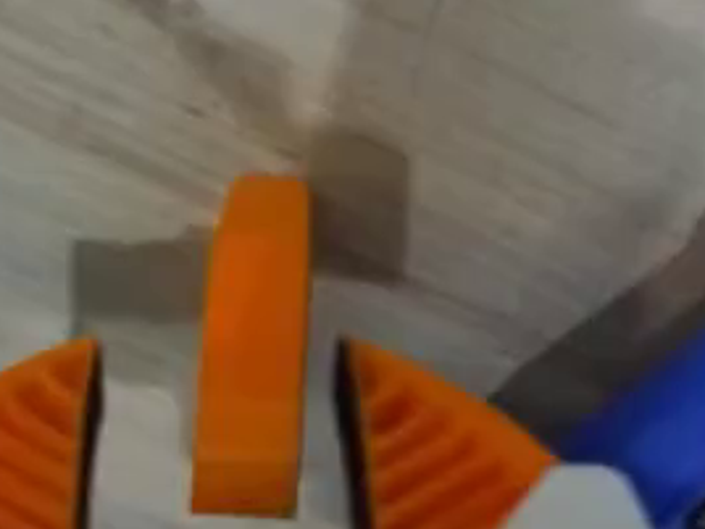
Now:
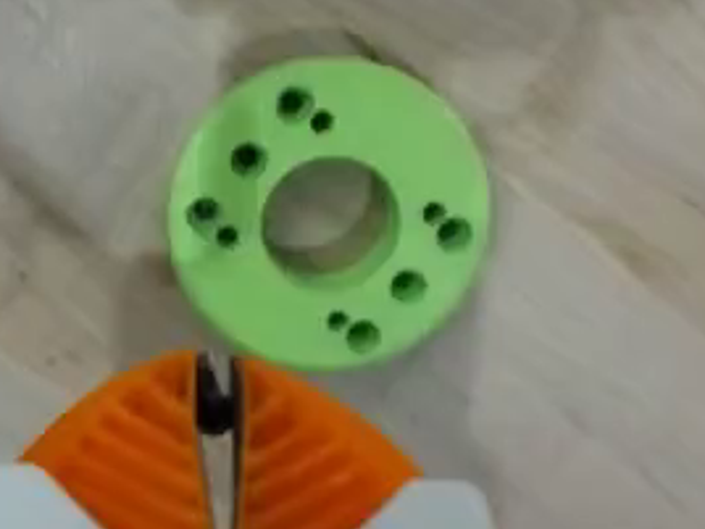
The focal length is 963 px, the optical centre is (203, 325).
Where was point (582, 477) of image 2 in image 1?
out of view
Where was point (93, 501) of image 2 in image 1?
moved
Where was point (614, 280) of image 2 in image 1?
out of view
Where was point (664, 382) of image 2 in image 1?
out of view
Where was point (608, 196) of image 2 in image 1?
out of view
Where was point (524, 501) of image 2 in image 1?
[452, 44]
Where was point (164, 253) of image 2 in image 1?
out of view
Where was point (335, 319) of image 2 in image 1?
out of view
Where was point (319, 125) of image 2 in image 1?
out of view
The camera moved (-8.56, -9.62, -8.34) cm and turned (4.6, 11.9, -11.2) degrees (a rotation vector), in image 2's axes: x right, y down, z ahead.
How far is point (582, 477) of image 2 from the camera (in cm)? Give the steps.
Match in image 1: out of view, so can't triangulate
Depth by eye ≈ 31.3 cm
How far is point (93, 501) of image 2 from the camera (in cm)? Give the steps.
Match in image 1: it moved, so can't triangulate
Depth by eye ≈ 16.3 cm
